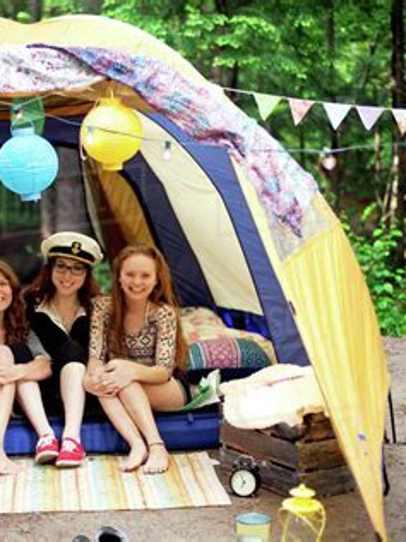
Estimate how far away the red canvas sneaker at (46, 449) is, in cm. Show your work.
Edges: (46, 435), (46, 463)
Actual size parallel to the image plane ≈ 13.2 cm
Size in the image = 463 - 435 = 28 px
Focal length ≈ 980 px
Depth = focal length × actual size / size in the image = 980 × 13.2 / 28 = 462.0 cm
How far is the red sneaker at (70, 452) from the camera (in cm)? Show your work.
Edges: (56, 458), (85, 458)
Actual size parallel to the image plane ≈ 13.4 cm
Size in the image = 85 - 56 = 29 px
Depth = focal length × actual size / size in the image = 980 × 13.4 / 29 = 452.8 cm
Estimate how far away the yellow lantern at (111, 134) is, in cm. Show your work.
Edges: (132, 108), (91, 159)
Actual size parallel to the image plane ≈ 28.4 cm
Size in the image = √((132 - 91)² + (159 - 108)²) = 65 px
Depth = focal length × actual size / size in the image = 980 × 28.4 / 65 = 428.2 cm
